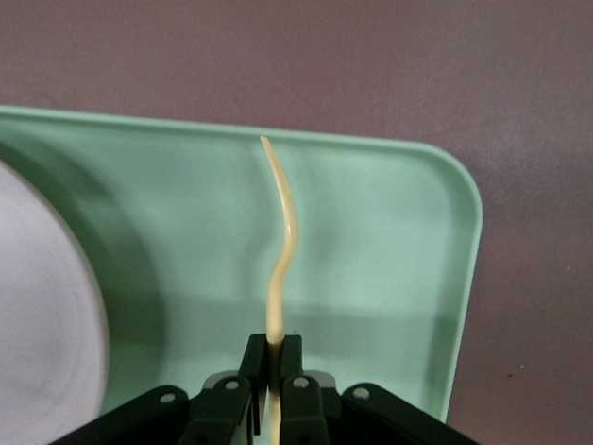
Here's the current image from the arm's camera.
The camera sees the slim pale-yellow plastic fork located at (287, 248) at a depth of 17.2 cm.
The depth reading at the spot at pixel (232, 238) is 18.1 cm.
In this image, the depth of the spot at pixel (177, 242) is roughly 18.2 cm.
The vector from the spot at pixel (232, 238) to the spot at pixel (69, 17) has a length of 12.6 cm.
